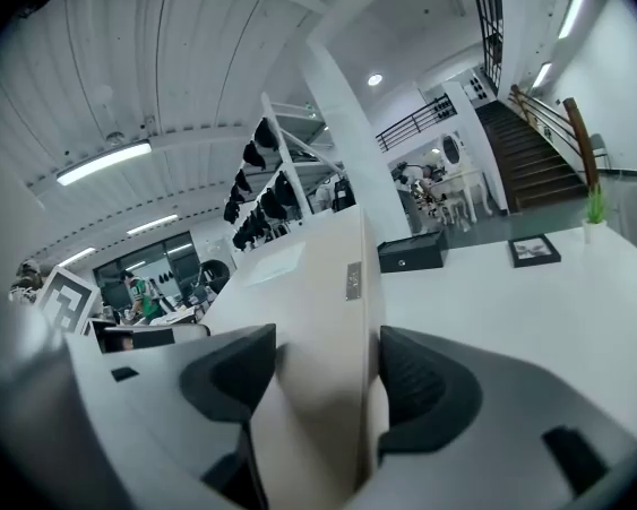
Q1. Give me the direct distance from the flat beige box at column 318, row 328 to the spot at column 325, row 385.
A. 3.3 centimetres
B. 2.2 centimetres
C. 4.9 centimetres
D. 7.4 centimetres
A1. A. 3.3 centimetres

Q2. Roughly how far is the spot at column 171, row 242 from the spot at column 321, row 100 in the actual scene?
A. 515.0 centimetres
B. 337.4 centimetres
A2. A. 515.0 centimetres

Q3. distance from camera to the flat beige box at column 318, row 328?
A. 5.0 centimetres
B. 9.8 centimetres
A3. B. 9.8 centimetres

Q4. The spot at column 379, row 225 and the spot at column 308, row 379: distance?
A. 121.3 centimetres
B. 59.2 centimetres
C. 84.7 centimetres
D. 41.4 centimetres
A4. A. 121.3 centimetres

